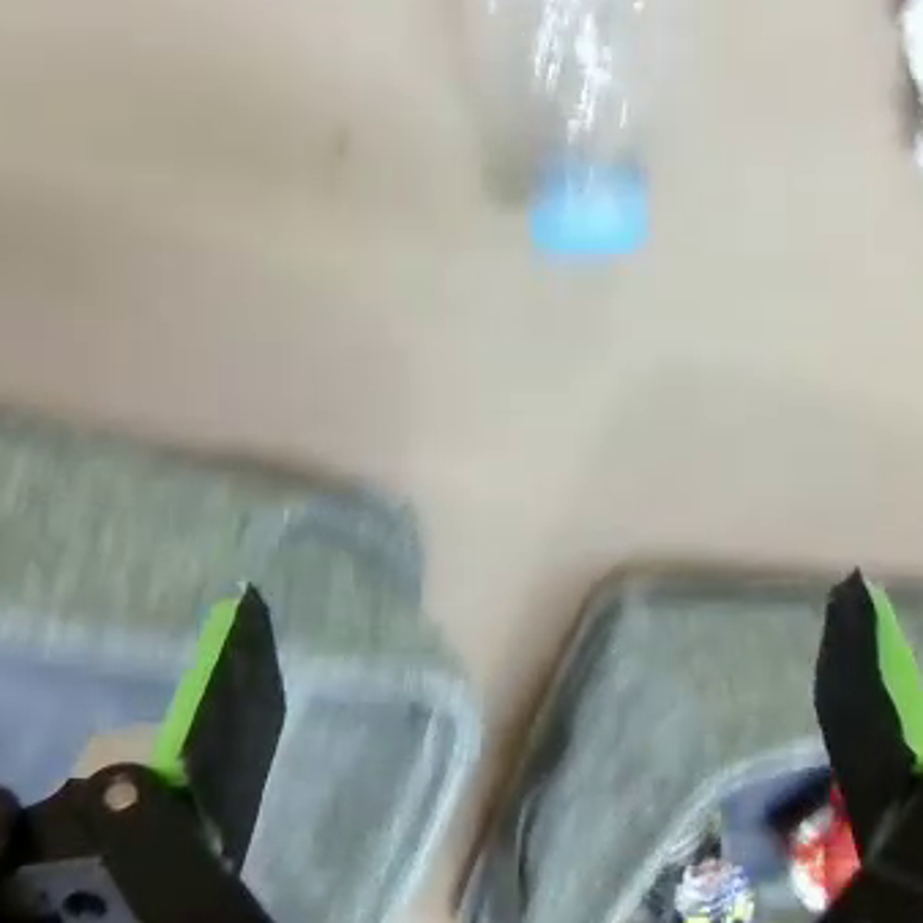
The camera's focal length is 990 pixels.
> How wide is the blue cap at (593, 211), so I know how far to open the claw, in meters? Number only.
0.029
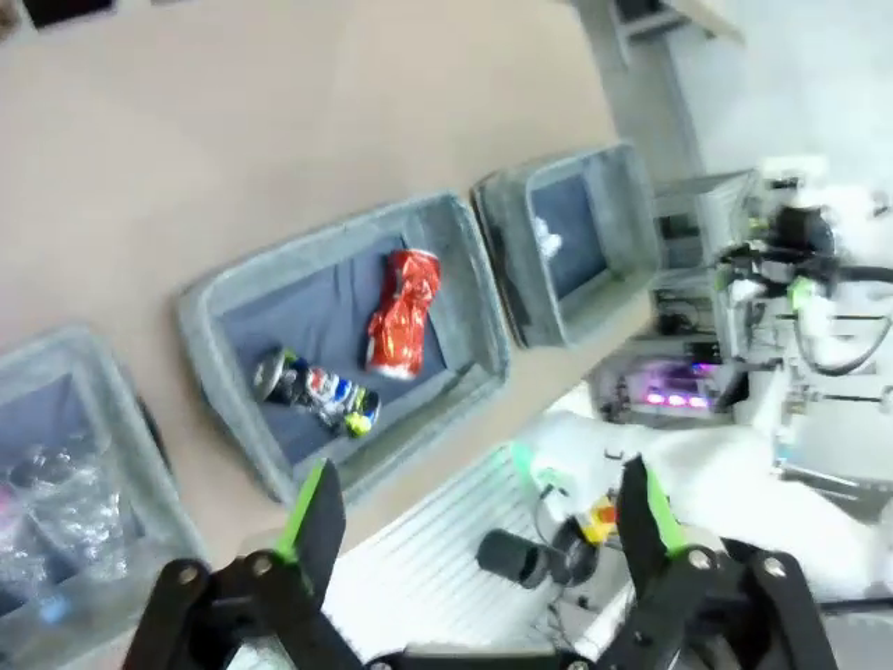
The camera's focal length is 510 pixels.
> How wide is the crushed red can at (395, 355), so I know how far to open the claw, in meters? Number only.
0.047
